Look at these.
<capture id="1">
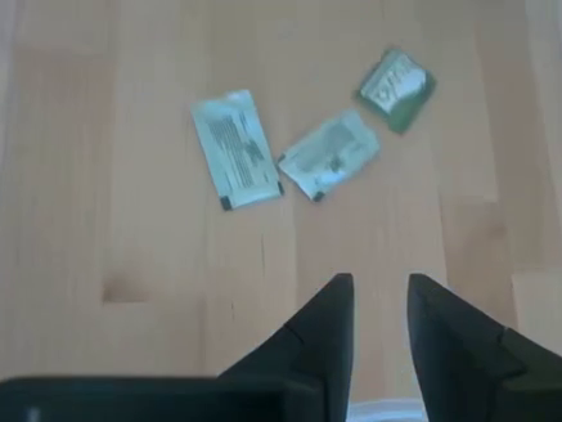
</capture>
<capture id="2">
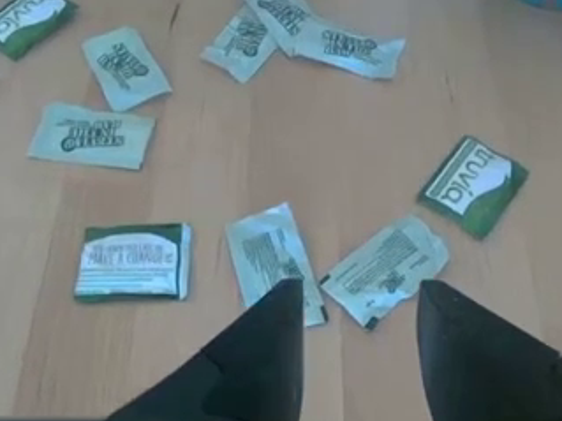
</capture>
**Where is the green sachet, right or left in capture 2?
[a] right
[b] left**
[a]

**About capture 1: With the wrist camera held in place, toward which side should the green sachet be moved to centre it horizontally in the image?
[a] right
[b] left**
[b]

